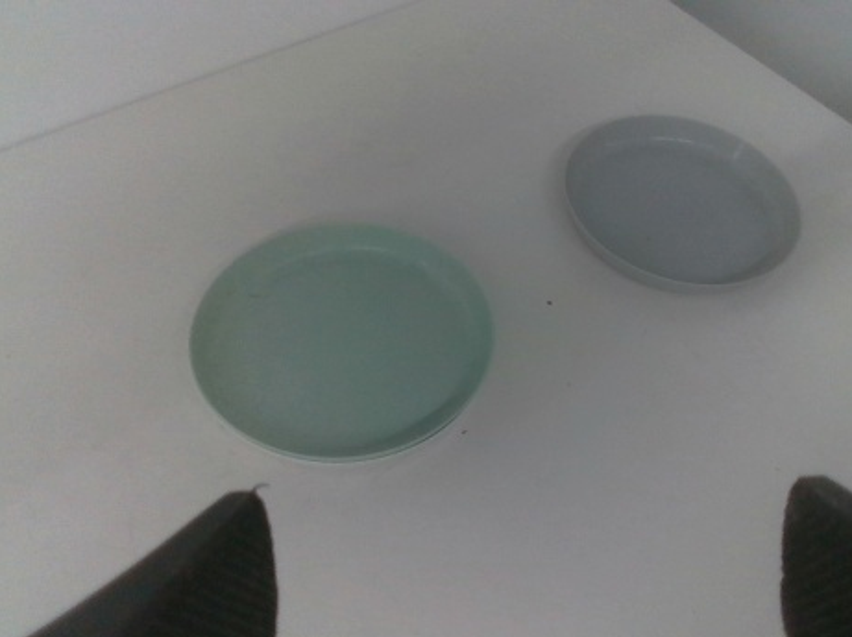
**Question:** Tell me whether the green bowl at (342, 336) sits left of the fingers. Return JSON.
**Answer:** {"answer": true}

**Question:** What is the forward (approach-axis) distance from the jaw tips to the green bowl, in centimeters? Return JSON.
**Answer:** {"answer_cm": 40.4}

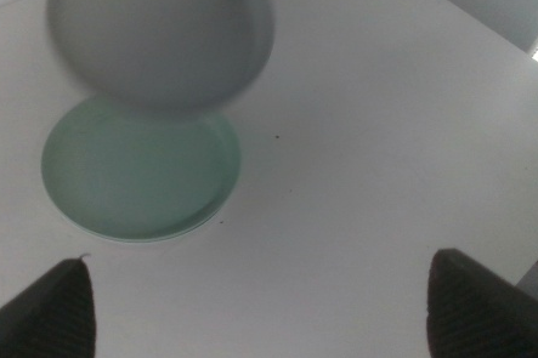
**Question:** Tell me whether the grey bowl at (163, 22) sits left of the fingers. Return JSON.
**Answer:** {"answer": true}

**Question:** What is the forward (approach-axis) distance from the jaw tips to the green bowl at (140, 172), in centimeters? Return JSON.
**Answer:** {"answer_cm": 38.7}

